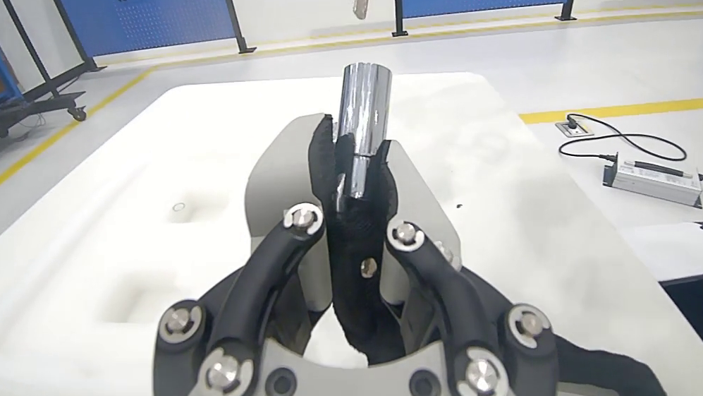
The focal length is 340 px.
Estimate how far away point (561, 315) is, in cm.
22.6
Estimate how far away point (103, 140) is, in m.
1.846
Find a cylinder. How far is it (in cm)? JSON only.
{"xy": [367, 83], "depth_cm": 13.1}
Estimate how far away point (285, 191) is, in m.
0.096
